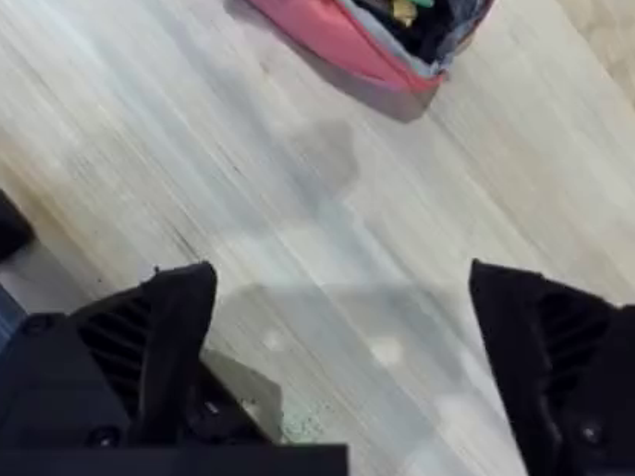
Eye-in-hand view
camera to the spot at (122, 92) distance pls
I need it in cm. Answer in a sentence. The depth of the spot at (122, 92) is 40.0 cm.
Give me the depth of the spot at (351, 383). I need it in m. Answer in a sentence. The z-distance from the camera to the spot at (351, 383) is 0.415 m.
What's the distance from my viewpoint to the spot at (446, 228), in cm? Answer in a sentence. The spot at (446, 228) lies at roughly 42.0 cm from the camera.
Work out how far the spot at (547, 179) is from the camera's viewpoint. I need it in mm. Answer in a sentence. The range from the camera to the spot at (547, 179) is 426 mm.
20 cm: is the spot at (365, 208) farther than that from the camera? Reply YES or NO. YES
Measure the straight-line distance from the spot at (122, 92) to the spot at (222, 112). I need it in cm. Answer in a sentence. The real-world distance between the spot at (122, 92) and the spot at (222, 112) is approximately 7.0 cm.
